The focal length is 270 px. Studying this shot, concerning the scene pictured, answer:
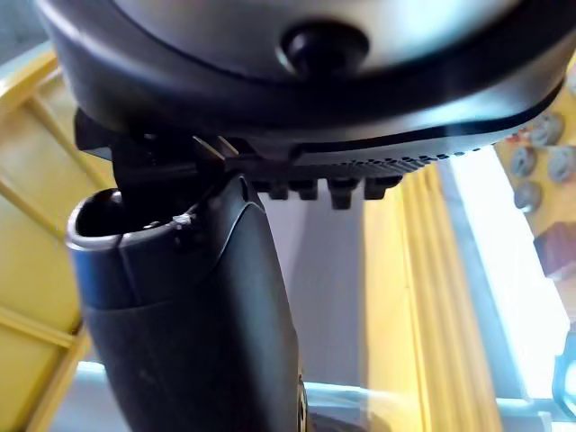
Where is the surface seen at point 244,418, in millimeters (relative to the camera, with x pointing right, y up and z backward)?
(-11, -46, -63)

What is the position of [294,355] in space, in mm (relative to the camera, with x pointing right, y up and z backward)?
(1, -44, -87)

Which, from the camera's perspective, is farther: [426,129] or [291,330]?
[291,330]

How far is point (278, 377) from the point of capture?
0.243 feet

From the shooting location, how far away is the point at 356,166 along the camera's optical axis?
79mm

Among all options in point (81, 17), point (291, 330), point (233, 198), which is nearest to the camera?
point (81, 17)

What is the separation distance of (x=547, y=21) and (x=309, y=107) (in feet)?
0.138

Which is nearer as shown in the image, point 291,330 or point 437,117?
point 437,117

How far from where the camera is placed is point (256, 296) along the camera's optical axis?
0.218ft

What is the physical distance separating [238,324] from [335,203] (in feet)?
0.241

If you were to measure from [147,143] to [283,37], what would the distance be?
3.7cm

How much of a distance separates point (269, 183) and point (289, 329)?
4.9cm

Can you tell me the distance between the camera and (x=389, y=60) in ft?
0.152

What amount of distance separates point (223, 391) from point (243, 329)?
0.014 meters

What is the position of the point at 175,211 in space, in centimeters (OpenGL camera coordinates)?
(-2.7, 0.2, -6.3)

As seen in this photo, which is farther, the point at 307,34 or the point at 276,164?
the point at 276,164

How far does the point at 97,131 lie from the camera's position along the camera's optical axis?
62 millimetres

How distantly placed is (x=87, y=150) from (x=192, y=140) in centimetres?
2.7

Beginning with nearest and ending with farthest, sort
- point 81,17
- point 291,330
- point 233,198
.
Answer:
point 81,17 → point 233,198 → point 291,330

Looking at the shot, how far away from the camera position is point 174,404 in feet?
0.192

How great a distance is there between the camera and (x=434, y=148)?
0.066 m

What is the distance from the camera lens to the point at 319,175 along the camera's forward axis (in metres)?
0.089

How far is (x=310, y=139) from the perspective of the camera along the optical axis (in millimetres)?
58
